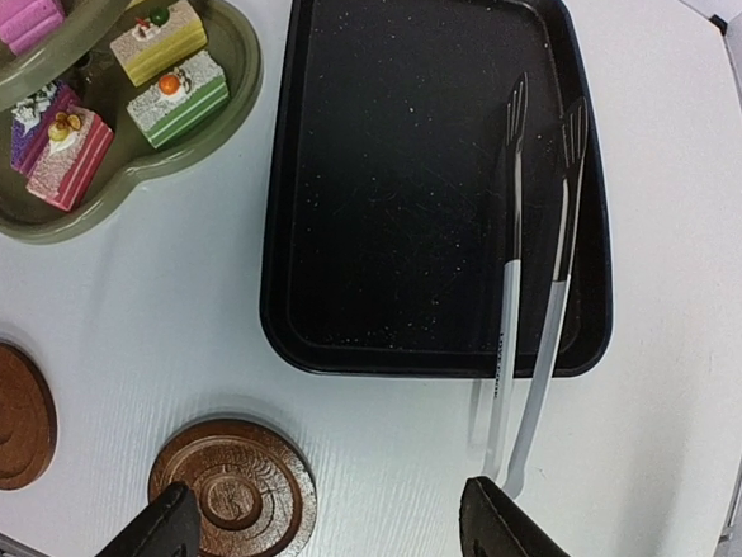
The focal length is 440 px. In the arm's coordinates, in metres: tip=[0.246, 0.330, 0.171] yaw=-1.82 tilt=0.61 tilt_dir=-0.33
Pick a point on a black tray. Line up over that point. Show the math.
Black tray: pixel (430, 183)
Going straight down, the gripper lands at: (314, 408)
Gap right in the picture ≈ 0.082 m
Gap up in the picture ≈ 0.149 m
Picture right, in the arm's axes = (cos(yaw), sin(yaw)) = (cos(-1.82), sin(-1.82)) = (-0.247, -0.969)
Picture up, in the arm's axes = (-sin(yaw), cos(yaw)) = (0.969, -0.247)
Move = gap right × picture right + gap up × picture up = 0.082 × (-0.247, -0.969) + 0.149 × (0.969, -0.247) = (0.124, -0.116) m
New position = tip + move = (0.246, 0.330) + (0.124, -0.116) = (0.370, 0.214) m
Length of the move = √(0.124² + (-0.116)²) = 0.170 m
Lined up before moving (within 0.02 m)? 0.170 ≥ 0.02, so no
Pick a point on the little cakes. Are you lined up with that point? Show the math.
Little cakes: pixel (184, 104)
Going straight down, the gripper lands at: (314, 408)
Gap right in the picture ≈ -0.082 m
Gap up in the picture ≈ 0.190 m
Picture right, in the arm's axes = (cos(yaw), sin(yaw)) = (cos(-1.82), sin(-1.82)) = (-0.247, -0.969)
Picture up, in the arm's axes = (-sin(yaw), cos(yaw)) = (0.969, -0.247)
Move = gap right × picture right + gap up × picture up = -0.082 × (-0.247, -0.969) + 0.190 × (0.969, -0.247) = (0.204, 0.033) m
New position = tip + move = (0.246, 0.330) + (0.204, 0.033) = (0.450, 0.363) m
Length of the move = √(0.204² + 0.033²) = 0.207 m
Lined up (within 0.02 m)? 0.207 ≥ 0.02, so no
